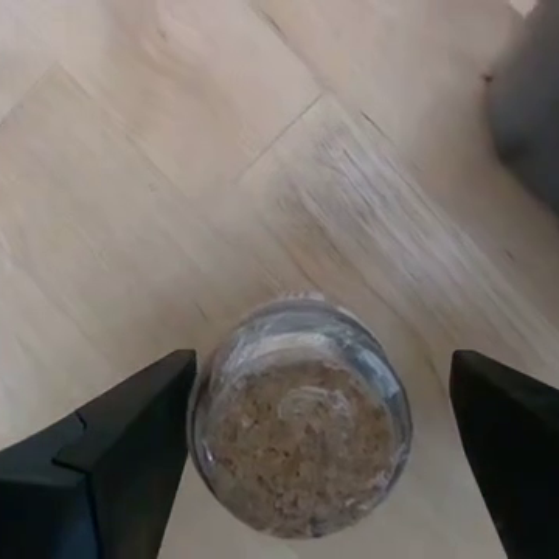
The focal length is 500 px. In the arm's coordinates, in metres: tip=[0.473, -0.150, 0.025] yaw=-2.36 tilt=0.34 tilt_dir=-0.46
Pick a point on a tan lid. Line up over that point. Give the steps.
Tan lid: pixel (300, 420)
Spot straight below the gripper: (324, 364)
Error right in the image ≈ -0.003 m
Error up in the image ≈ -0.004 m
Image right, in the arm's axes = (cos(yaw), sin(yaw)) = (cos(-2.36), sin(-2.36)) = (-0.710, -0.704)
Image up, in the arm's axes = (-sin(yaw), cos(yaw)) = (0.704, -0.710)
Move = error right × image right + error up × image up = -0.003 × (-0.710, -0.704) + (-0.004) × (0.704, -0.710) = (-0.001, 0.005) m
Target = tip + move = (0.473, -0.150) + (-0.001, 0.005) = (0.472, -0.145) m
Distance to move = √((-0.001)² + 0.005²) = 0.005 m
Already lined up (within 0.02 m)? 0.005 < 0.02, so yes
